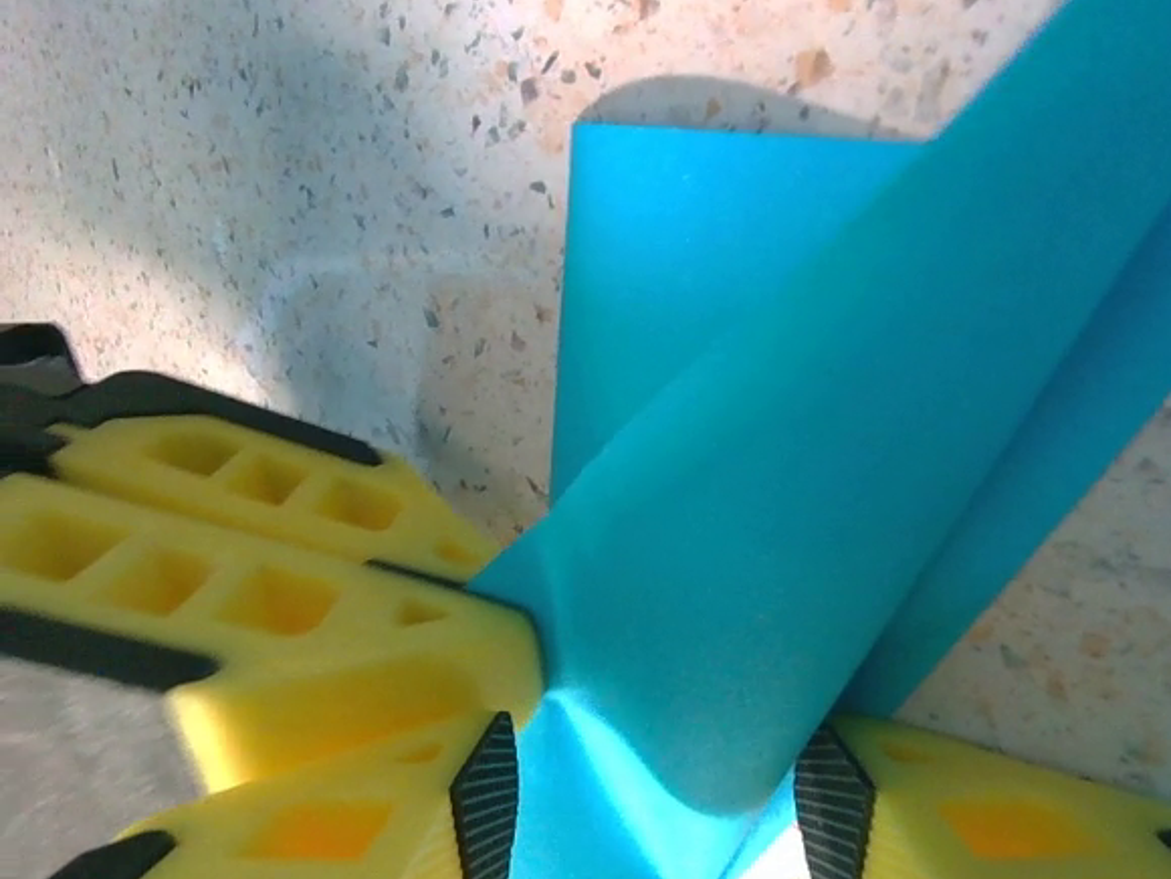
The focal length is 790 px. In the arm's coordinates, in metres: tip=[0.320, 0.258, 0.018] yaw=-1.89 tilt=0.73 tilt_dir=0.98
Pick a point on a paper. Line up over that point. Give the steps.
Paper: at (818, 332)
Spot straight below the gripper: (660, 750)
Gap right in the picture: about 0.017 m
Gap up in the picture: about 0.050 m
Picture right, in the arm's axes = (cos(yaw), sin(yaw)) = (cos(-1.89), sin(-1.89)) = (-0.314, -0.949)
Picture up, in the arm's axes = (-sin(yaw), cos(yaw)) = (0.949, -0.314)
Move = gap right * picture right + gap up * picture up = 0.017 * (-0.314, -0.949) + 0.050 * (0.949, -0.314) = (0.042, -0.032) m
Target = tip + move = (0.320, 0.258) + (0.042, -0.032) = (0.362, 0.226) m
Length of the move = sqrt(0.042^2 + (-0.032)^2) = 0.053 m
Lined up to begin with (within 0.02 m)? 0.053 >= 0.02, so no
